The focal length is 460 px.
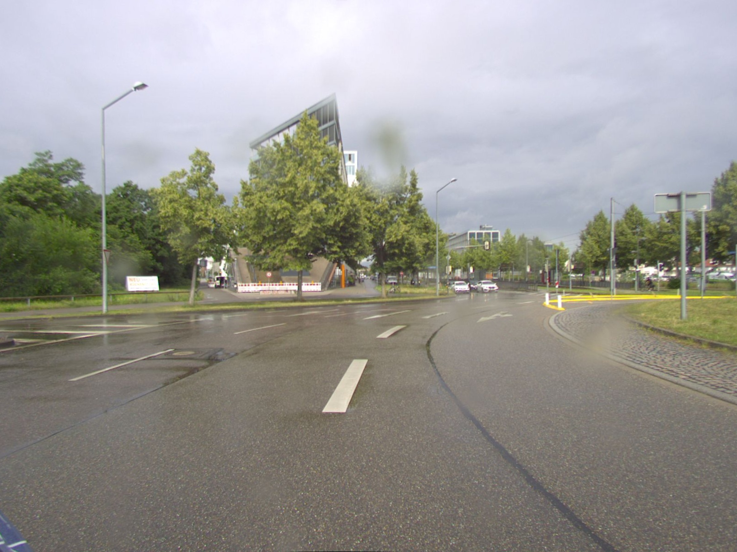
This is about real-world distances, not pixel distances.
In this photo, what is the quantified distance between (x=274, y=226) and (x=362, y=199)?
28.4ft

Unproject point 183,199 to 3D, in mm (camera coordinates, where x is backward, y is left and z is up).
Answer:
(-25637, 10534, 4236)

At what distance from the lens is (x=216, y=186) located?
25688 millimetres

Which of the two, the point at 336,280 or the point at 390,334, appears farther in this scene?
the point at 336,280

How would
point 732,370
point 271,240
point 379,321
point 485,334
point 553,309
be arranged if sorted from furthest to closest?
point 271,240 > point 553,309 > point 379,321 > point 485,334 > point 732,370

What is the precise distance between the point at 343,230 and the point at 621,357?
25.7 metres

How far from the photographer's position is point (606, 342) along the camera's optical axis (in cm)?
923

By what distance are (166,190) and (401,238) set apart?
18007mm

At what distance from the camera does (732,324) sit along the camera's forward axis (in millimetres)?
10331

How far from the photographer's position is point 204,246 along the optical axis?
991 inches

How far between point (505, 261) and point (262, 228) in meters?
44.3

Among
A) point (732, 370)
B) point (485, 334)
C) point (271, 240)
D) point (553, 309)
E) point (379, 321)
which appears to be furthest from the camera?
point (271, 240)

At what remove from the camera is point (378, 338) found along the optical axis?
11.0 meters

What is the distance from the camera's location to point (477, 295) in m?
63.0

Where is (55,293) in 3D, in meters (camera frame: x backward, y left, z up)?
(-31.40, 22.14, -1.21)

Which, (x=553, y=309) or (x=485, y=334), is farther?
(x=553, y=309)

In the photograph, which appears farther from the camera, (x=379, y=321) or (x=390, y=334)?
(x=379, y=321)

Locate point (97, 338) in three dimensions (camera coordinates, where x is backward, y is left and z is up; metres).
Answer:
(-12.20, 7.41, -1.67)

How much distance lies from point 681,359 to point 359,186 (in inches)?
1311

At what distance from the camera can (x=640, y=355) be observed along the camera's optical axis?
7676mm

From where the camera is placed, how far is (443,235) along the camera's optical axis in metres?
66.3

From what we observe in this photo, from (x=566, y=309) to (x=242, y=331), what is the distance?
1270 cm

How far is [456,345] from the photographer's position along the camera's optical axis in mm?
9644
